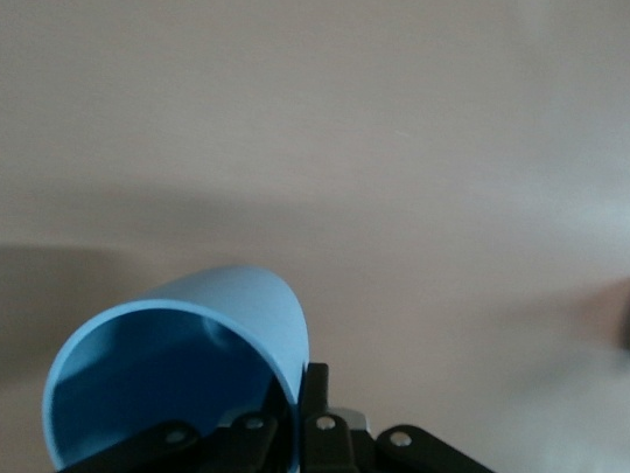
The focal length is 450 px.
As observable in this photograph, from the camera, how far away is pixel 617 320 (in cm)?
80.3

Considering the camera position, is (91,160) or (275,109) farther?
(275,109)

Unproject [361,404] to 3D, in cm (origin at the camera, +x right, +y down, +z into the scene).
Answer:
(4.3, 15.6, 41.9)

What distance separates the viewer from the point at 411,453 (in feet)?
0.341

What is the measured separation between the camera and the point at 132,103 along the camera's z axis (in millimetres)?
263

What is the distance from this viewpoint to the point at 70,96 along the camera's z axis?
0.800 ft

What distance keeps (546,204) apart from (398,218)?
279 mm

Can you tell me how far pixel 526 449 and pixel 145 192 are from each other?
2.147 ft

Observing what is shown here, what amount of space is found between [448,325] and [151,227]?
33.4 centimetres

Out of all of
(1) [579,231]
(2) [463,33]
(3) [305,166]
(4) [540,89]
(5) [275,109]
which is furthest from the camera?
(1) [579,231]

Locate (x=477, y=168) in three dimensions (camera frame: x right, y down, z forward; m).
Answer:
(0.172, -0.071, 0.471)

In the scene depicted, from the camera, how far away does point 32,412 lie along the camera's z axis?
256 mm

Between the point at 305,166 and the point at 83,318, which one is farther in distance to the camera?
the point at 305,166

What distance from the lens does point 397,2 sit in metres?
0.370

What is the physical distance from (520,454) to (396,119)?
540 mm

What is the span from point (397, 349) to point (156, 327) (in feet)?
0.941

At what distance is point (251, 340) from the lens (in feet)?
0.424

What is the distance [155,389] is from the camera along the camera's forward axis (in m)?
0.192

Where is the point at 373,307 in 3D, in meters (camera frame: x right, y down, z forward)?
(0.054, 0.064, 0.409)

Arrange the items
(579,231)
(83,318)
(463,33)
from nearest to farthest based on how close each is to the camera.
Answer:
1. (83,318)
2. (463,33)
3. (579,231)

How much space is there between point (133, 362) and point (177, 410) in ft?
0.097

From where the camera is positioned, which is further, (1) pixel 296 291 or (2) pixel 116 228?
(1) pixel 296 291

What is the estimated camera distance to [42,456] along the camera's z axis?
0.862ft
